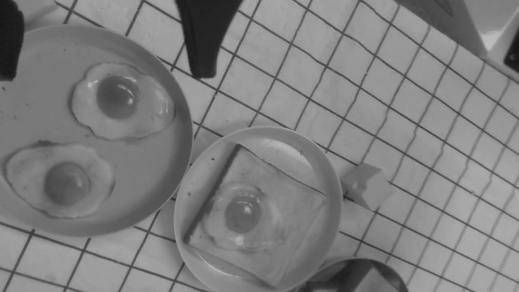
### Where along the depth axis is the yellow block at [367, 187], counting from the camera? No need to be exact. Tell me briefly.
The range from the camera to the yellow block at [367, 187] is 41 centimetres.

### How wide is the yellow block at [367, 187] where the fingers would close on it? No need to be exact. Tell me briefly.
The estimated width of the yellow block at [367, 187] is 5 centimetres.

